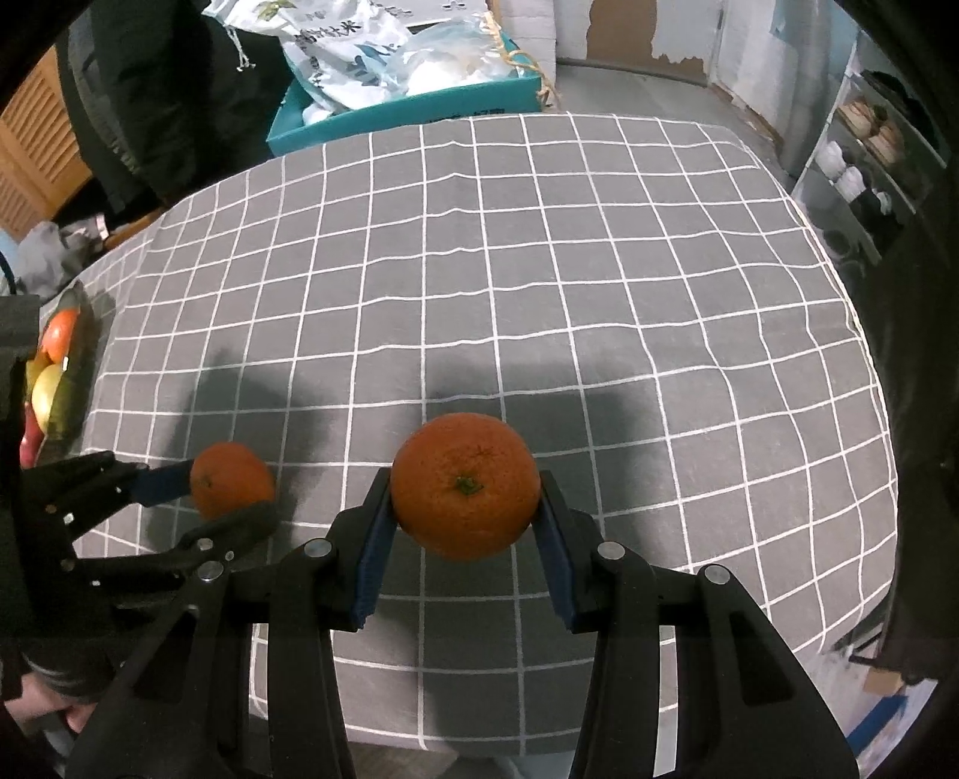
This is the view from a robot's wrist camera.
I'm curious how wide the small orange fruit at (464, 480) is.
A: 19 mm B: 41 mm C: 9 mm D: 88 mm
B: 41 mm

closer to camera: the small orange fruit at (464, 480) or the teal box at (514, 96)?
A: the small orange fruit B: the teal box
A: the small orange fruit

